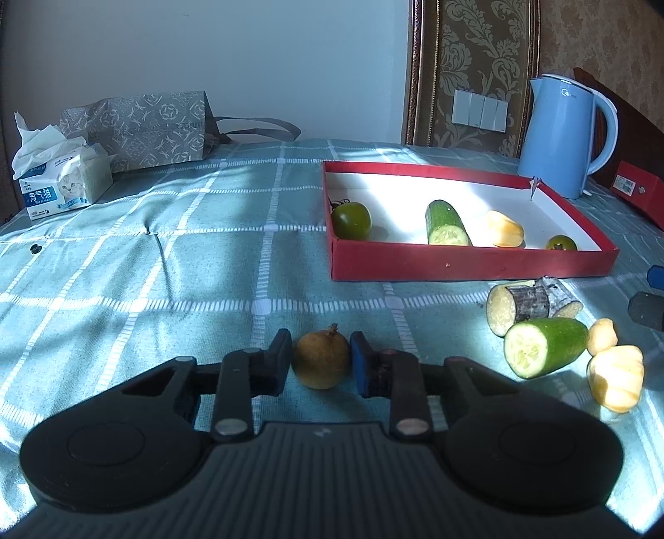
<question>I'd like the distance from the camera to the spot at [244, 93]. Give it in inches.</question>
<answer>Maybe 25.3 in.</answer>
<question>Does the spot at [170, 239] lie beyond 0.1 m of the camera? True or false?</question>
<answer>True</answer>
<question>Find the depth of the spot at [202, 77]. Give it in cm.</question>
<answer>About 61.0 cm.</answer>
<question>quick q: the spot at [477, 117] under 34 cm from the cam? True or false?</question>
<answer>False</answer>
